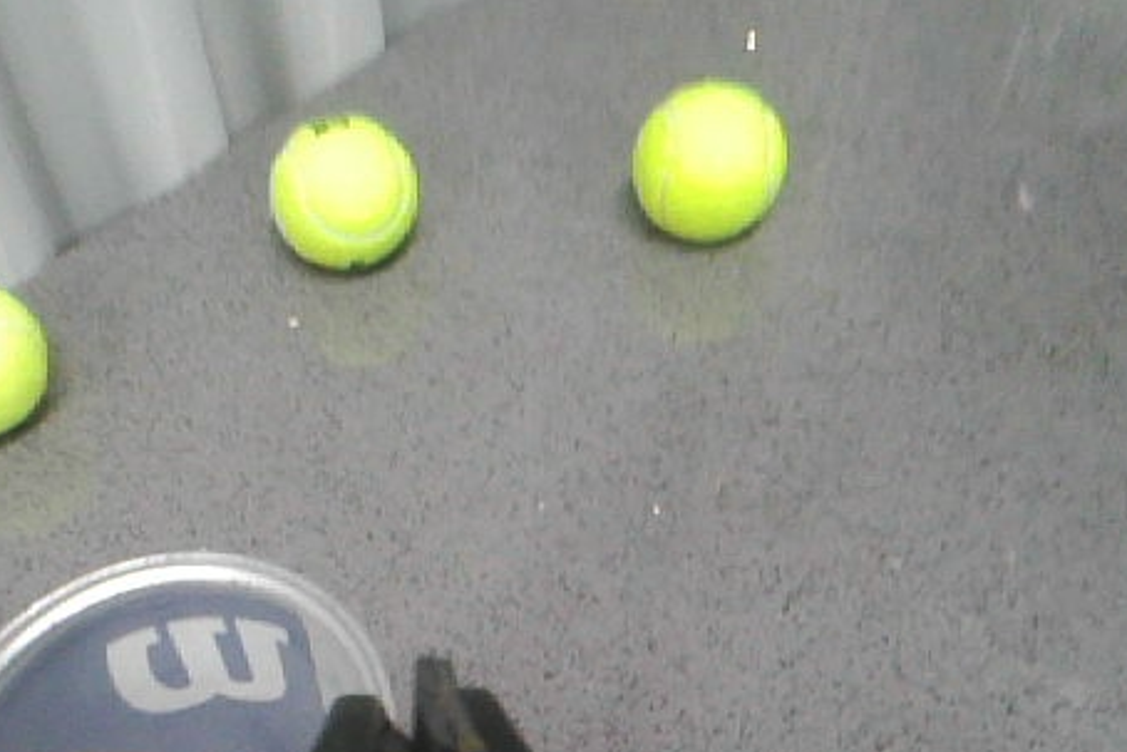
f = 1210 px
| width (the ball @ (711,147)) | 7 centimeters |
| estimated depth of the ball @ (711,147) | 53 centimeters |
